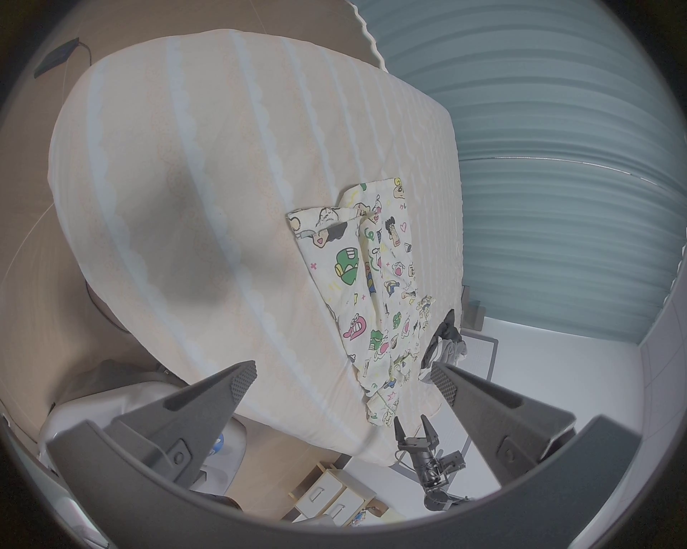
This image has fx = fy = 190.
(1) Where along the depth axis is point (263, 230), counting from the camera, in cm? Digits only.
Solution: 17.4
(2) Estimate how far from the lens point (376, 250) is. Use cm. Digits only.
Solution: 26.6
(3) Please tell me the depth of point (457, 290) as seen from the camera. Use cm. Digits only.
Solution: 125.3
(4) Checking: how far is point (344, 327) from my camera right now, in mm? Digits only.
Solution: 270
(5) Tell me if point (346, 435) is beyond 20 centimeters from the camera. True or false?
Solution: True
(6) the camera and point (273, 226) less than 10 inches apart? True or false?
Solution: True
